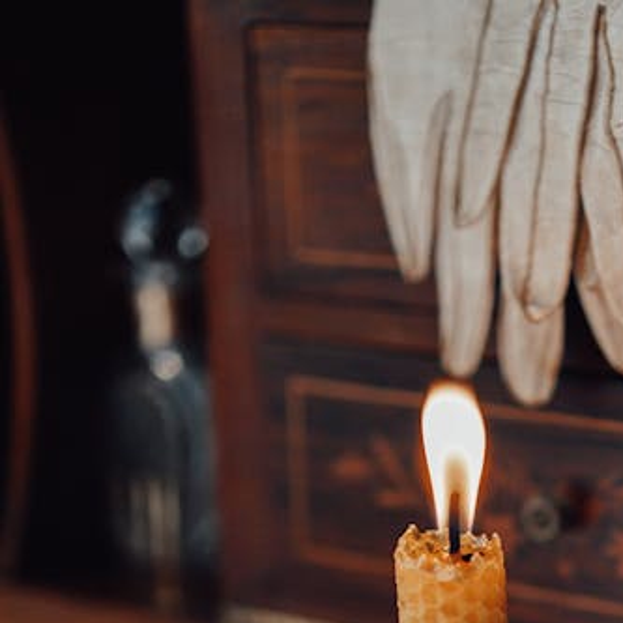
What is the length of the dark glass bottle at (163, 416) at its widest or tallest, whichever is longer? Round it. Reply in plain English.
From one end to the other, the dark glass bottle at (163, 416) is roughly 6 inches.
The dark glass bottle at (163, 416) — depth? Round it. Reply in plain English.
The depth at the dark glass bottle at (163, 416) is 40 inches.
